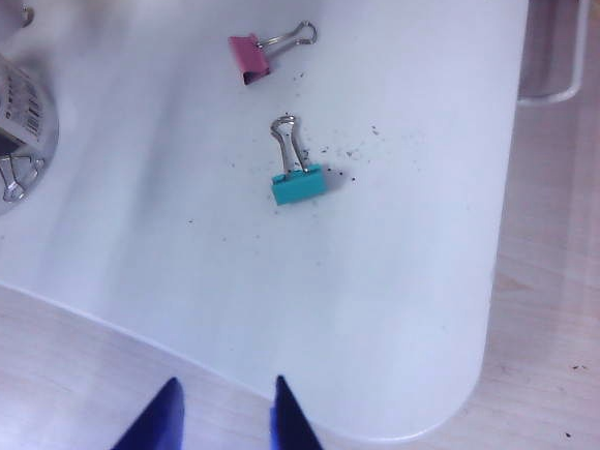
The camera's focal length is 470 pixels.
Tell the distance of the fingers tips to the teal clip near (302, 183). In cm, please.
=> 14.3cm
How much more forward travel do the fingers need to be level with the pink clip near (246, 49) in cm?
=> 20.5cm
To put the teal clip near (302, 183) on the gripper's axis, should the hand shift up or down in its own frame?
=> down
